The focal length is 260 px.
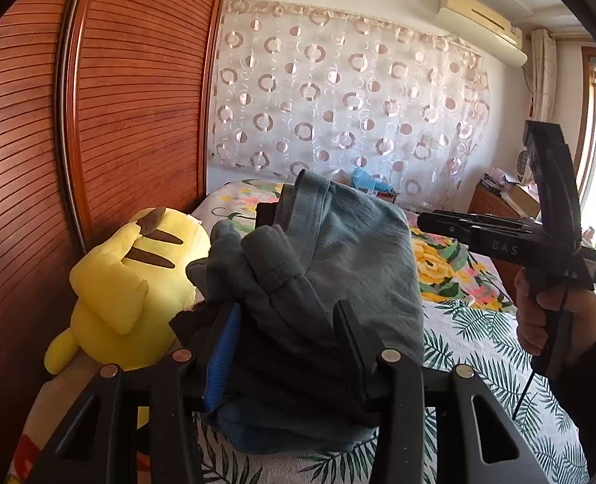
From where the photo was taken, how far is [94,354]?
307 mm

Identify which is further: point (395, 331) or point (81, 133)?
point (81, 133)

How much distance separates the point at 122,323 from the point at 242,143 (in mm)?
1847

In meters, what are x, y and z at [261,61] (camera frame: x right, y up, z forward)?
(-0.257, 1.348, 1.566)

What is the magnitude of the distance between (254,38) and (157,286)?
6.367 feet

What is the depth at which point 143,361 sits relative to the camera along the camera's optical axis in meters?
0.329

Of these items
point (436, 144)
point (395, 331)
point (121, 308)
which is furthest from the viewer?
point (436, 144)

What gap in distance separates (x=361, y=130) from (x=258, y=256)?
190.6 centimetres

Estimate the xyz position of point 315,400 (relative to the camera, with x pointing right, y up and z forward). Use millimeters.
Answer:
(10, -87, 123)

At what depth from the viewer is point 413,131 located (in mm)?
1692

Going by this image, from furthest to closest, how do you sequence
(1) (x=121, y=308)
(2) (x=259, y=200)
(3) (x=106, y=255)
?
(2) (x=259, y=200) > (3) (x=106, y=255) > (1) (x=121, y=308)

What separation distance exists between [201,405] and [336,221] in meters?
0.200

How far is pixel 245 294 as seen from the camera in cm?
11.7

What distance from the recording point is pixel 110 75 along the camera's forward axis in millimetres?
392

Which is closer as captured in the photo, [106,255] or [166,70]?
[106,255]

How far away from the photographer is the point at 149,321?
34.0cm

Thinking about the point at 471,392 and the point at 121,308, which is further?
the point at 121,308

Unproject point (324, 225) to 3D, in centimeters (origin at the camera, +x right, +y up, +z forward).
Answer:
(2.4, 1.5, 22.9)

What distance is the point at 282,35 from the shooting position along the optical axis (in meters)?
1.445

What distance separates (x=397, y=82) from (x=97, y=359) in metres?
2.136

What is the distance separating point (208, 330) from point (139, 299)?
328 mm

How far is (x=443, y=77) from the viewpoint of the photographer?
56.38 inches

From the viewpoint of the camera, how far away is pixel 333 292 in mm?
155
